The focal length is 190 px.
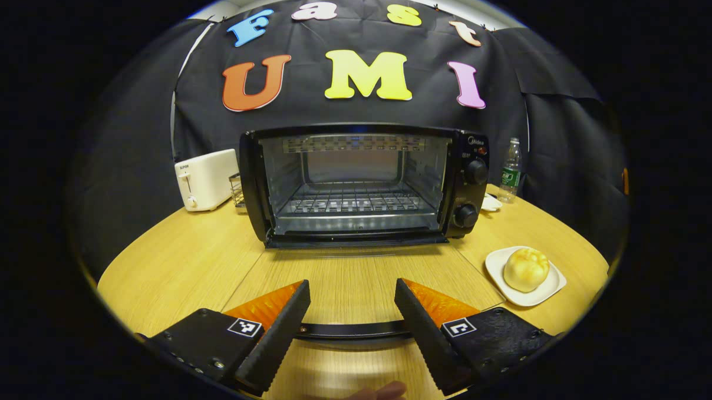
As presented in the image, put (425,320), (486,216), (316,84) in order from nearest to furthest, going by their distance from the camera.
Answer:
(425,320) < (486,216) < (316,84)

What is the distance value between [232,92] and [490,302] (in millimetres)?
1049

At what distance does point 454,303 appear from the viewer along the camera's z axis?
0.297 feet

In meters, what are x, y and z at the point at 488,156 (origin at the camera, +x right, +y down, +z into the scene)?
(0.187, -0.071, 0.212)

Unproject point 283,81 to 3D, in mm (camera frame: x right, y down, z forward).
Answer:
(-290, -551, 576)

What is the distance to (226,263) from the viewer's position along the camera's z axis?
0.225 metres

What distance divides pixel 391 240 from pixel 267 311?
8.42 inches

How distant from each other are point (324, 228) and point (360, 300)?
0.136 metres

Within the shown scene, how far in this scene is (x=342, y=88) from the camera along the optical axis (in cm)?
61.2

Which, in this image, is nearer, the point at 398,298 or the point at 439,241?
the point at 398,298

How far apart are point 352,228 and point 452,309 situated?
0.684 ft

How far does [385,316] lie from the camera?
155mm

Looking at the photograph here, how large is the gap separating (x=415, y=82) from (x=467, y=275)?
31.23 inches

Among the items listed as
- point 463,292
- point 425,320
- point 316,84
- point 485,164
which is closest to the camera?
point 425,320

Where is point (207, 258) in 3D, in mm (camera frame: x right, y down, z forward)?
(-248, 109, 227)

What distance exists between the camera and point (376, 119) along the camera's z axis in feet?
2.179

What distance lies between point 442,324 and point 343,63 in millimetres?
870

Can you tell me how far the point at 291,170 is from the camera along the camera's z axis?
354 mm

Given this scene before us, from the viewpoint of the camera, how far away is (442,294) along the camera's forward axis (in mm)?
105

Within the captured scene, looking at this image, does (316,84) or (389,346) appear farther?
(316,84)

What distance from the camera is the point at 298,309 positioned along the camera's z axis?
105 mm

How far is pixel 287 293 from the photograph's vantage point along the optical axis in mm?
113

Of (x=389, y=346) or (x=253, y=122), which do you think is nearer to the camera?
(x=389, y=346)
